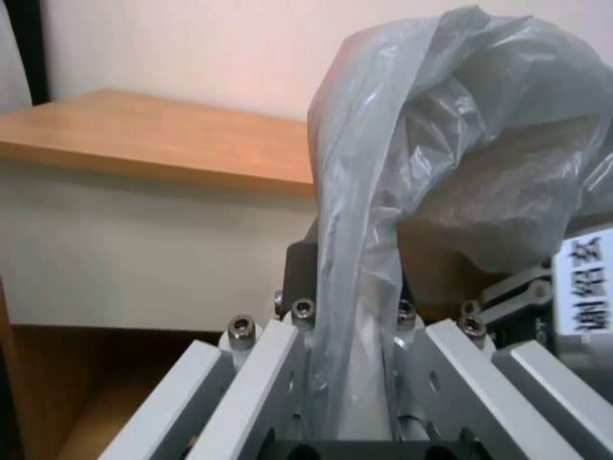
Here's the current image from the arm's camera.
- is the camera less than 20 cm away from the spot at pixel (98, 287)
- no
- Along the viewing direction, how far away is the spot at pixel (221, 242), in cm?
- approximately 33.9 cm
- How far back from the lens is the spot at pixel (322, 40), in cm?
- approximately 60.4 cm
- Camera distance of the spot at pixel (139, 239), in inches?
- approximately 12.7 in
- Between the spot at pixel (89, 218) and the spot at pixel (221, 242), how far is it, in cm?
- approximately 13.0 cm
